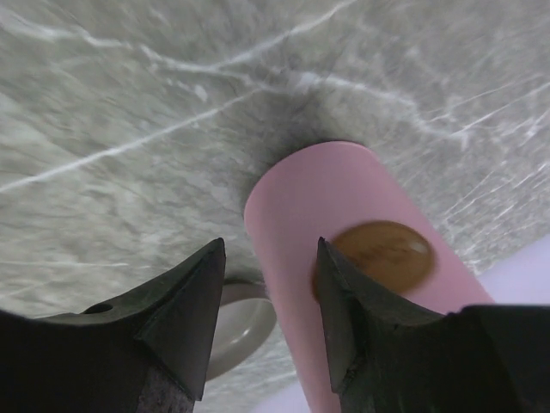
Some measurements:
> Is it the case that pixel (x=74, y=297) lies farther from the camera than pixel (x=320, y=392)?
Yes
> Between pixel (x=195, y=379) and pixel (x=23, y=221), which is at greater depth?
Pixel (x=23, y=221)
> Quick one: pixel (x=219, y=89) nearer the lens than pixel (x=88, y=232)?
Yes
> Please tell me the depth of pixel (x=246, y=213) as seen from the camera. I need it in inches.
Roughly 8.7 inches
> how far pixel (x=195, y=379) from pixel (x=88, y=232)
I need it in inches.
Roughly 5.7 inches
